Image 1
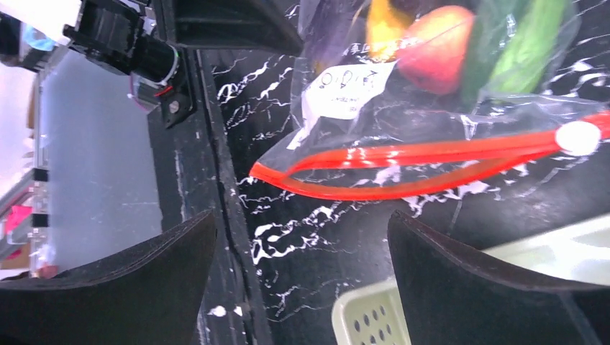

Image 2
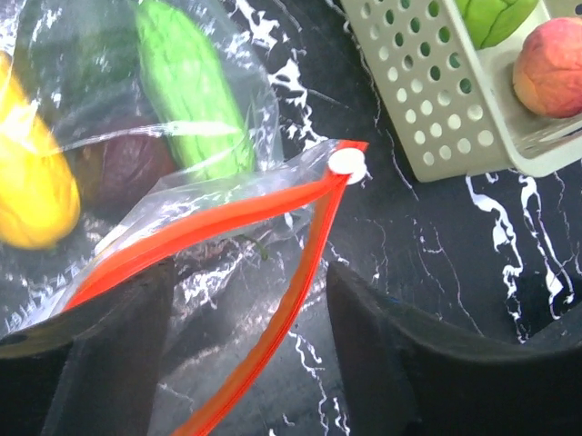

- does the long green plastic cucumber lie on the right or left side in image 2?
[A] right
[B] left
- [B]
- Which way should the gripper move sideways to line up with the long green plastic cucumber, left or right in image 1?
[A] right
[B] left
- [A]
